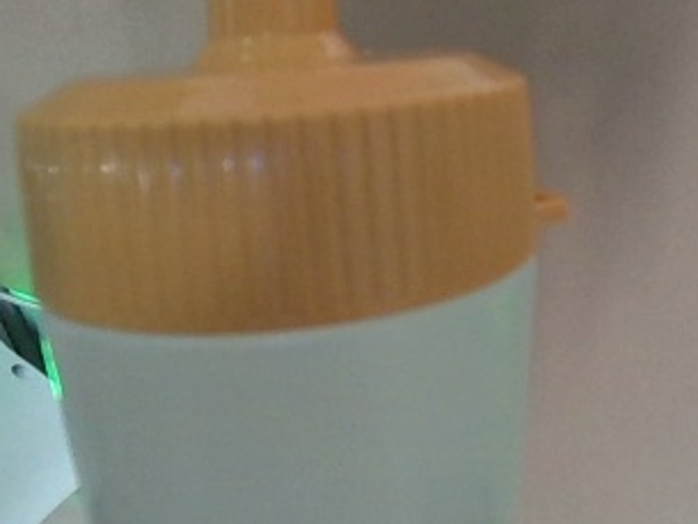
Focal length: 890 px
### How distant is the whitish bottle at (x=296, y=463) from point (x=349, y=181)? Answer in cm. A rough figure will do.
Around 3 cm.

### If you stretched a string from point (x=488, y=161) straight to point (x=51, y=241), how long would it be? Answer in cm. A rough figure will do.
Around 18 cm.

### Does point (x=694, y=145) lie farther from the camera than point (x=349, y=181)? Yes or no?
Yes.

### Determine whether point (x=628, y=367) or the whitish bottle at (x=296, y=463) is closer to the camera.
The whitish bottle at (x=296, y=463).

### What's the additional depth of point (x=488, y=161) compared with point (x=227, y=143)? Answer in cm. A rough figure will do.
Around 18 cm.

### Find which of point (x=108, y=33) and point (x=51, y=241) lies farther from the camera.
Point (x=108, y=33).

